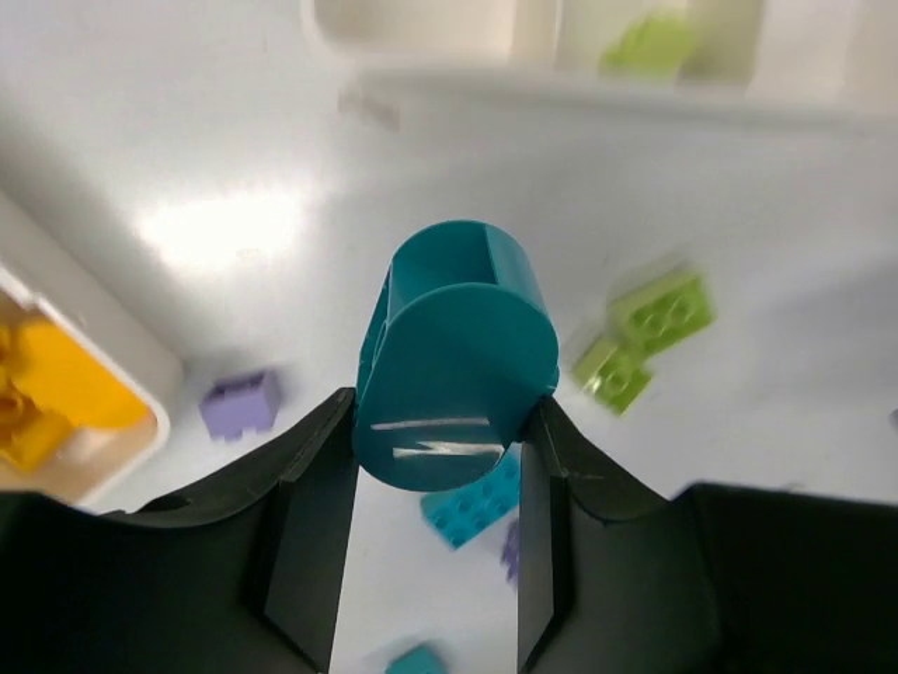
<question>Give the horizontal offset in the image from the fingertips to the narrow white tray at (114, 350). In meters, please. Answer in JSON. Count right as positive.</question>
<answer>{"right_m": -0.134}</answer>
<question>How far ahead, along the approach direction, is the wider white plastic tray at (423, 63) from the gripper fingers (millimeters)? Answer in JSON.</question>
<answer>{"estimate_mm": 185}</answer>
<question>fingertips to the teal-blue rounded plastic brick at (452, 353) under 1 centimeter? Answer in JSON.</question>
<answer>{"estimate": false}</answer>
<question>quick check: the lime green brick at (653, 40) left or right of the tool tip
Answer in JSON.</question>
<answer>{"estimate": "right"}</answer>
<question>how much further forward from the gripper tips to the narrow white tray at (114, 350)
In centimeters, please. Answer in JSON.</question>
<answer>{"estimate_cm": 5.9}</answer>
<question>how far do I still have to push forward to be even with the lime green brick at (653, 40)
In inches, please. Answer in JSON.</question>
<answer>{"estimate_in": 7.0}</answer>
